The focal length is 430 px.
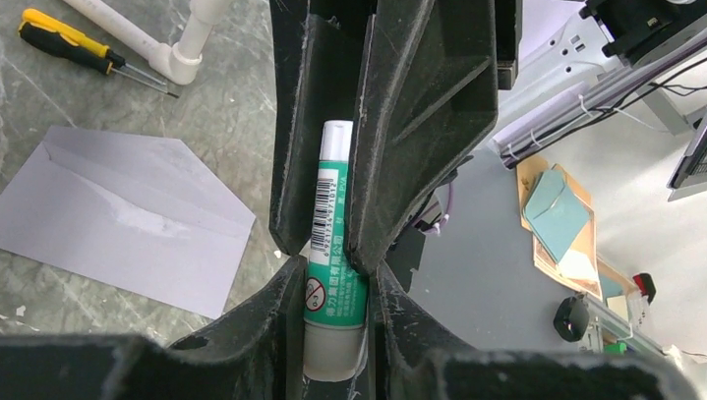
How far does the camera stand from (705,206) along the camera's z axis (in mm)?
1174

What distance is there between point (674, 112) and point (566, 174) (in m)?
0.276

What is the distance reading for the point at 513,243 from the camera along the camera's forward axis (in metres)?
0.781

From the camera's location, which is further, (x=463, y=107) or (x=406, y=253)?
(x=406, y=253)

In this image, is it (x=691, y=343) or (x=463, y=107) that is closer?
(x=463, y=107)

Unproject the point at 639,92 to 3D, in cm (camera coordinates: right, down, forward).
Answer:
(49.4, -18.5, 72.8)

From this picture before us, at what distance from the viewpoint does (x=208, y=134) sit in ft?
1.728

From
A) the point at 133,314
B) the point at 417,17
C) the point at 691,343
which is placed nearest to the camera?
the point at 417,17

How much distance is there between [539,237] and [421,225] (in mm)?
314

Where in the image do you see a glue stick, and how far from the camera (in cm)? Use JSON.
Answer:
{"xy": [329, 196], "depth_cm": 12.5}

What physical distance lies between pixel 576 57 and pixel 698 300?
1519mm

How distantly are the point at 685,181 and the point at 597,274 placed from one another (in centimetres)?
31.1

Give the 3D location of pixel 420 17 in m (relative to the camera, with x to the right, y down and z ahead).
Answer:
(0.017, -0.046, 0.108)

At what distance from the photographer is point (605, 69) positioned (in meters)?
0.447

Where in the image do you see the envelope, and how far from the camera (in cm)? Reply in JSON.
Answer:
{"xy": [119, 221], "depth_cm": 42.0}

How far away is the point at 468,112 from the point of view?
5.80 inches

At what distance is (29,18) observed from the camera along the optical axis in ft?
1.469

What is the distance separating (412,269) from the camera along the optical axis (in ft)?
1.999

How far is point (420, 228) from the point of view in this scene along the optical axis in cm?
65.7
